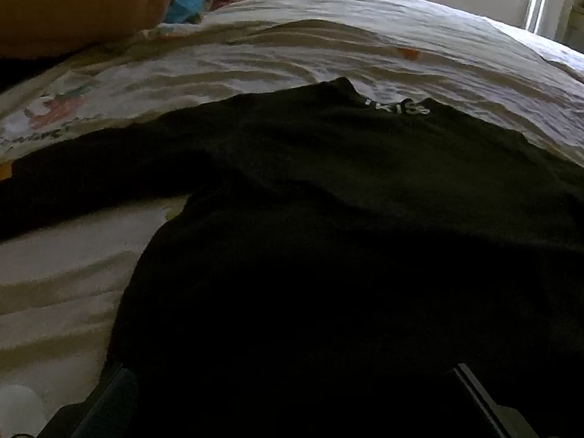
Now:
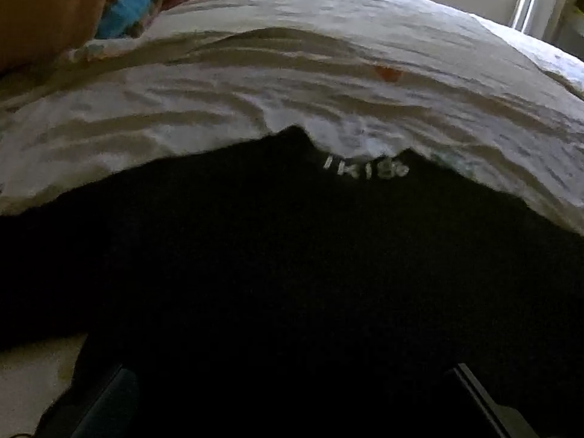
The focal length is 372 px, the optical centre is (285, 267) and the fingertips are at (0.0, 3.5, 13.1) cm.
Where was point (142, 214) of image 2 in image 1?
[232, 124]
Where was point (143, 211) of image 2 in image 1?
[233, 123]
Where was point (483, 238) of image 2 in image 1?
[492, 152]
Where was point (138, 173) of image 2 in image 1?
[222, 103]
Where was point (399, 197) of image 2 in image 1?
[424, 126]
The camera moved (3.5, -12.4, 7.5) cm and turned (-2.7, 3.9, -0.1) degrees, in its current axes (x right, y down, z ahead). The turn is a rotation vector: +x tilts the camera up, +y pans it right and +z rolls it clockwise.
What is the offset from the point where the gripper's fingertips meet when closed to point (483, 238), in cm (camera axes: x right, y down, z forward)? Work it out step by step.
In image 1: (492, 152)
Lens distortion: too large to triangulate
Depth ≈ 30.0 cm
Right of the camera ≈ 17.8 cm
Down from the camera ≈ -2.6 cm
Offset = (right, down, depth) − fingertips = (17.8, -2.6, 30.0) − (0.0, 3.5, 13.1) = (17.8, -6.1, 16.9) cm
If I closed now, would that point be between the fingertips? no
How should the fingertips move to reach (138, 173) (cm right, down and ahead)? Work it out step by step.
In image 1: (222, 103)
Lens distortion: too large to triangulate
Depth ≈ 30.7 cm
Right of the camera ≈ -13.2 cm
Down from the camera ≈ -8.4 cm
Offset = (right, down, depth) − fingertips = (-13.2, -8.4, 30.7) − (0.0, 3.5, 13.1) = (-13.2, -11.9, 17.6) cm
If I closed now, would that point be between the fingertips? no
